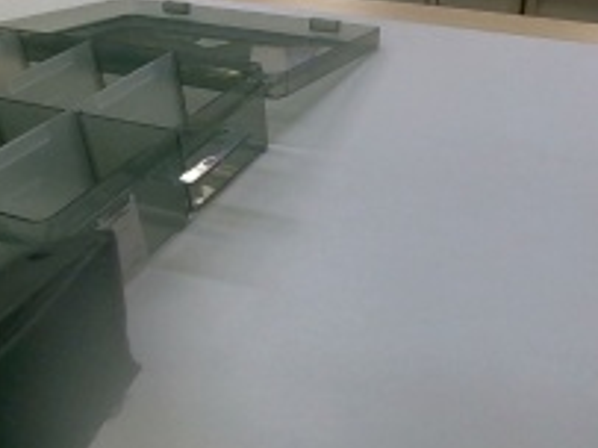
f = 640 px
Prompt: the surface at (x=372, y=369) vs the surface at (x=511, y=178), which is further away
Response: the surface at (x=511, y=178)

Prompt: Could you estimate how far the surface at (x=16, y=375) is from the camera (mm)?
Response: ~70 mm

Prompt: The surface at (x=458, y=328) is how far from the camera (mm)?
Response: ~201 mm

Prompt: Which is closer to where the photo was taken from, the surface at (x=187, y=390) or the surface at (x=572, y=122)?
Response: the surface at (x=187, y=390)

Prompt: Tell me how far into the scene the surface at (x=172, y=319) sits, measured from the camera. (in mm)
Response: ~219 mm

